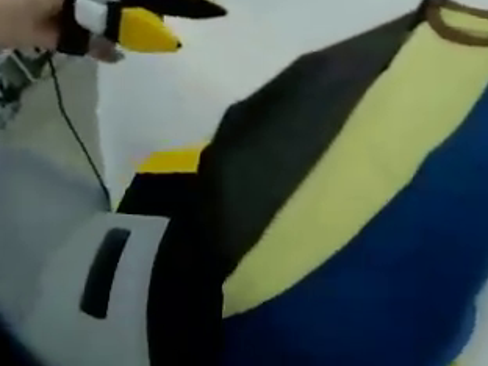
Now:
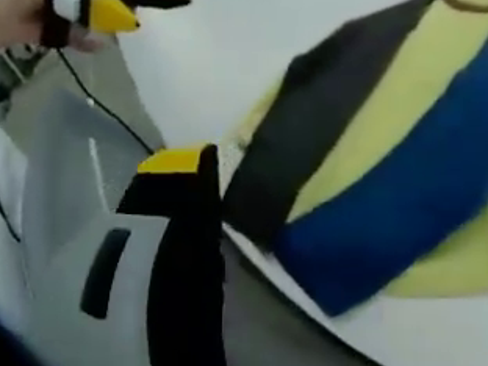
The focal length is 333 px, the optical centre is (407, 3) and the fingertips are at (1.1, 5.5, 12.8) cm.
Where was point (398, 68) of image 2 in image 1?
[364, 123]
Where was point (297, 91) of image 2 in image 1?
[232, 149]
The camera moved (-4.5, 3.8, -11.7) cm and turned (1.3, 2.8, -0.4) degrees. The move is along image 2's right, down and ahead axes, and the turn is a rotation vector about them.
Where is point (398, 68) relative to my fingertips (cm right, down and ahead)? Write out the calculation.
Same point in image 1: (364, 123)
Lens distortion: too large to triangulate
Depth ≈ 37.1 cm
Right of the camera = (x - centre x) · depth / focal length = (398 - 407) · 37.1 / 333 = -1.0 cm
Down from the camera = (y - centre y) · depth / focal length = (68 - 3) · 37.1 / 333 = 7.2 cm
From the fingertips = (right, down, depth) - fingertips = (-1.0, 7.2, 37.1) - (1.1, 5.5, 12.8) = (-2.1, 1.7, 24.3) cm
Would the fingertips close on that exact spot? no
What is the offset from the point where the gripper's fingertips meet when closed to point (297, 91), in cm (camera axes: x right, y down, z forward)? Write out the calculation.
Same point in image 1: (232, 149)
Lens distortion: too large to triangulate
Depth ≈ 35.2 cm
Right of the camera ≈ -12.3 cm
Down from the camera ≈ 10.0 cm
From the fingertips = (right, down, depth) - fingertips = (-12.3, 10.0, 35.2) - (1.1, 5.5, 12.8) = (-13.4, 4.5, 22.4) cm
Would the fingertips close on that exact spot? no
